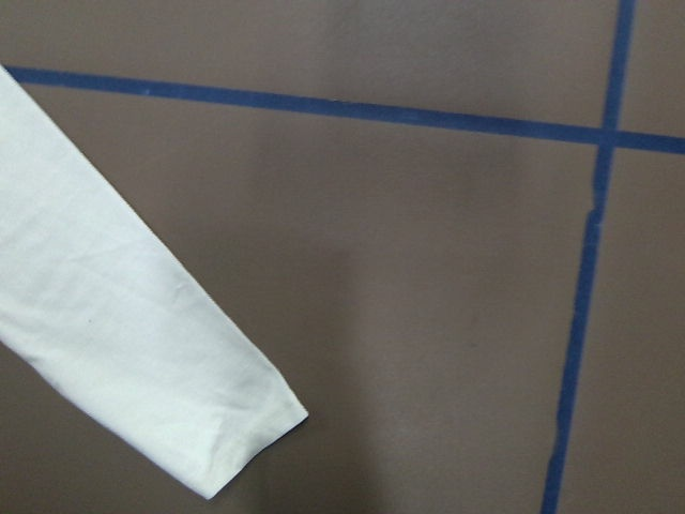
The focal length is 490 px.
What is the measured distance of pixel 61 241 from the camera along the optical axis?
32.6 cm

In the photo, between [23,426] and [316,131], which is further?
[23,426]

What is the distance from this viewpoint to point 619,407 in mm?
311

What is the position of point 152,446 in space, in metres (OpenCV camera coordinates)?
(-0.125, 0.125, 0.324)

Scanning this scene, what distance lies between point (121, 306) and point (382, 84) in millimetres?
221

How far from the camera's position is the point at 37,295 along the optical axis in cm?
32.9

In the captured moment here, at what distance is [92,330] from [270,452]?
0.143 m

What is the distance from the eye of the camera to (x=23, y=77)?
0.321 metres

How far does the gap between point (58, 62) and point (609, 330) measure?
39.0 cm

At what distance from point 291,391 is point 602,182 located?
234 mm

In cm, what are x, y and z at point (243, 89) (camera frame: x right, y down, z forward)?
(-6.3, -10.4, 31.1)

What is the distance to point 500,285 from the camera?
0.310 metres

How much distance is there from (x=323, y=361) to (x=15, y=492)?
0.776 ft

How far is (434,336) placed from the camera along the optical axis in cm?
31.5

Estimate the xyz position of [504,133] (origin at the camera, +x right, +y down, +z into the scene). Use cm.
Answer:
(9.8, -7.5, 30.3)

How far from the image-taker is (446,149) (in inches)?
12.05

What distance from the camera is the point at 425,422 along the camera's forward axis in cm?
32.0

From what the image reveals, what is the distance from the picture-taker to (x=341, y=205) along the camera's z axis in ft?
1.027

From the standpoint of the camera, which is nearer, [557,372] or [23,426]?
[557,372]

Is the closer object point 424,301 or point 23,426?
point 424,301
